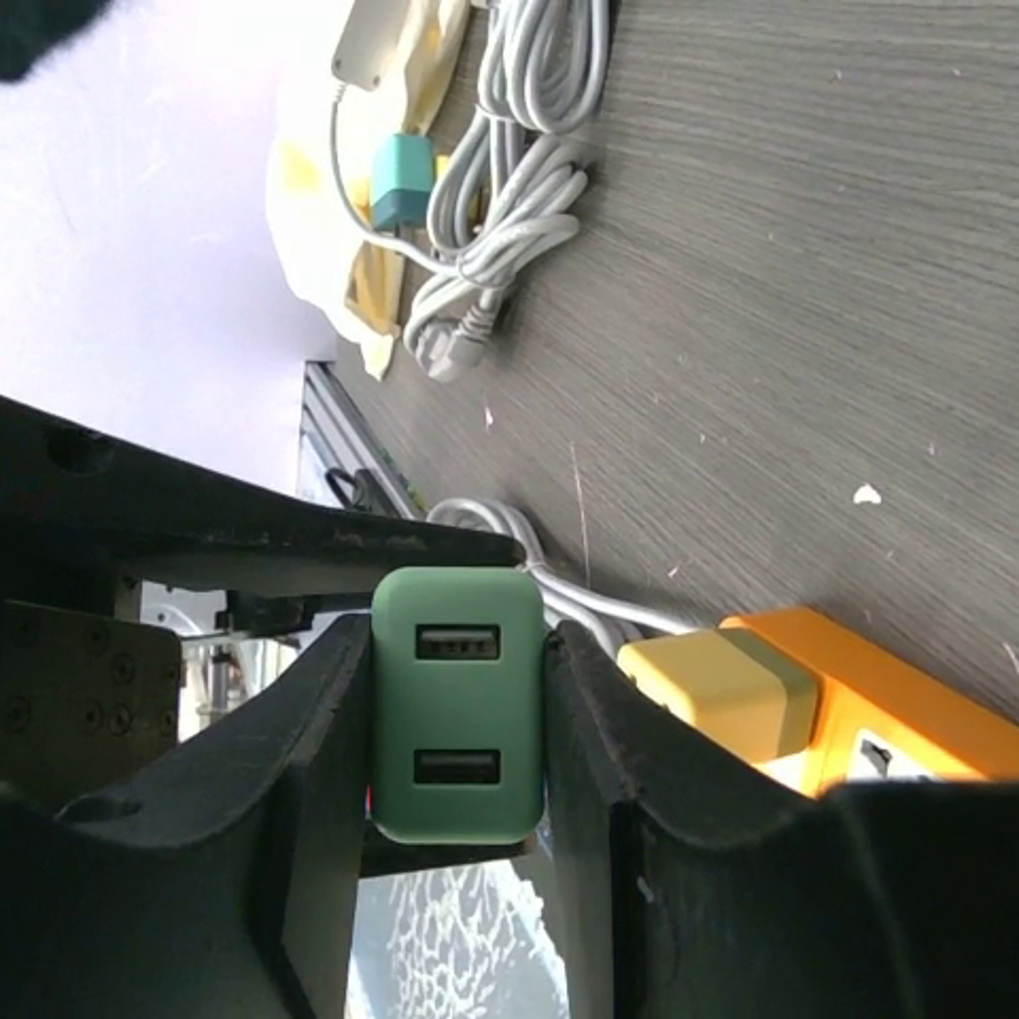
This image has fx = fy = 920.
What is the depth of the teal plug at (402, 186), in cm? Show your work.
Real span ~ 5.0 cm
Edges: (402, 134), (402, 226)
Span in pixels = 226 - 134 = 92 px
Depth = focal length * real span / span in pixels = 920 * 5.0 / 92 = 50.0 cm
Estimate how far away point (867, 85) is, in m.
0.273
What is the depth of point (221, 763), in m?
0.085
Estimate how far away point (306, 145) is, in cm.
63.0
